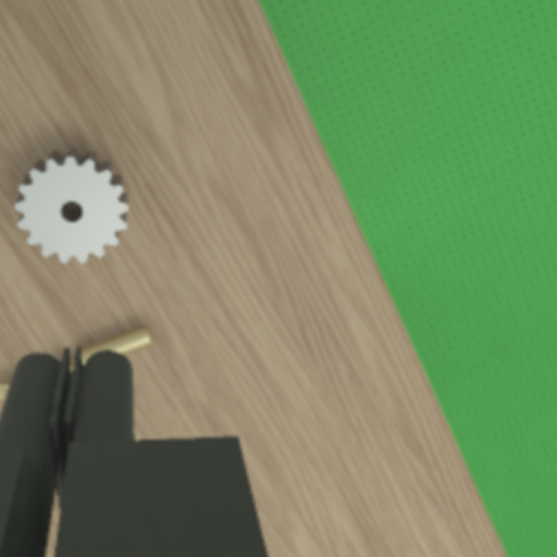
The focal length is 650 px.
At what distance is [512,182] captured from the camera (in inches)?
51.46

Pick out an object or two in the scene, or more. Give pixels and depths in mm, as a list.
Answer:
- gear (66, 221): 253 mm

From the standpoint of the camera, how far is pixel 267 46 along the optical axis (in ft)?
0.849

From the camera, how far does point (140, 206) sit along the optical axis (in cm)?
27.4

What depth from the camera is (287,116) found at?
27.3cm

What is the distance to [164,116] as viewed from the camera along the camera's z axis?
0.856 ft
